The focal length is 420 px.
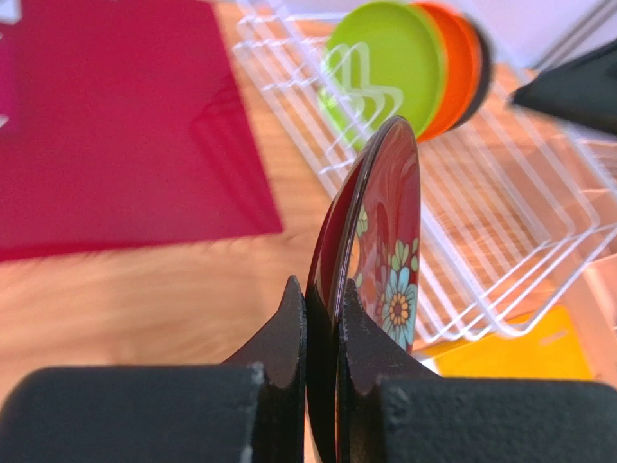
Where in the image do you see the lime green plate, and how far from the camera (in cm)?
[384,68], 42.2 cm

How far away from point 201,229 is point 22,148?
0.146m

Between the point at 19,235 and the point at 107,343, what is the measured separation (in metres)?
0.099

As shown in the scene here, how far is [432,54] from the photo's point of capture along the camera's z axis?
15.37 inches

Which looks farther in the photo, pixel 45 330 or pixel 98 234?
pixel 98 234

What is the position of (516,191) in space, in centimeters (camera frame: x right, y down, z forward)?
(29.8, -5.8, 58.3)

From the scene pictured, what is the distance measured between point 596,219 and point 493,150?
170 mm

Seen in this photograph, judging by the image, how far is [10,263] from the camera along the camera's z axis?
292 mm

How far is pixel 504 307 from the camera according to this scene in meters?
0.466

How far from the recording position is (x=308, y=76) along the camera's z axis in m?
0.512

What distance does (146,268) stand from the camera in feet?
1.075

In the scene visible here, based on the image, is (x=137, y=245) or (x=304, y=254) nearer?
(x=137, y=245)

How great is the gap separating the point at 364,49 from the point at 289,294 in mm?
374

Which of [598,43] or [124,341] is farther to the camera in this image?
[598,43]

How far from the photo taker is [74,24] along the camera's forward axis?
0.401 meters

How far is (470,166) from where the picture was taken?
56.9cm

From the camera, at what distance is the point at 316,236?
40.7 cm

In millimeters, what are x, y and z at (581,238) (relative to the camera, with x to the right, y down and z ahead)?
(351, 9, 517)
